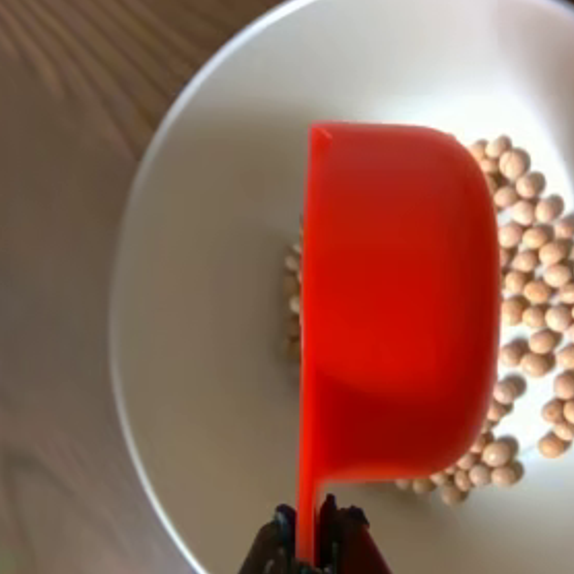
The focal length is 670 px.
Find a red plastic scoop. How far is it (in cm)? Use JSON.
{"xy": [403, 279], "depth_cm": 9.2}
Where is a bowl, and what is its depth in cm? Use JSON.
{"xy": [449, 48], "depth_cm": 15.8}
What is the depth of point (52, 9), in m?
0.394
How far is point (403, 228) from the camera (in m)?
0.094
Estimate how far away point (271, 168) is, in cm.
21.5
